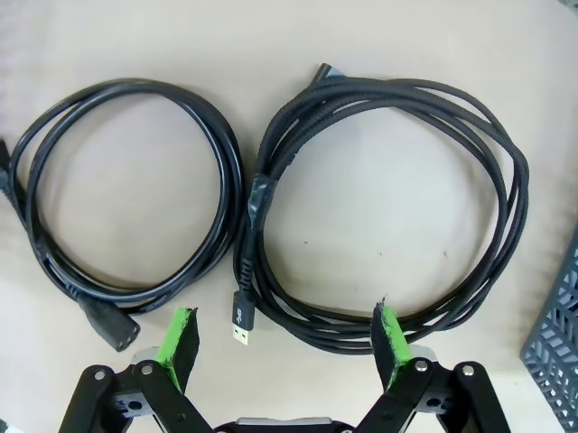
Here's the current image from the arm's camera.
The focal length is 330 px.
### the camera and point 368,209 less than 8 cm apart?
No

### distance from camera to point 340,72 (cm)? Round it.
16 cm or so.

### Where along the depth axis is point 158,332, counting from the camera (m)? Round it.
Looks like 0.21 m.

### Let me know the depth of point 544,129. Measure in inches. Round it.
Maybe 7 in.

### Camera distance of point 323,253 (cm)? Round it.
It's roughly 19 cm from the lens.

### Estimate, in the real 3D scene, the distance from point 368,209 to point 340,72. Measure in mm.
Approximately 78 mm.

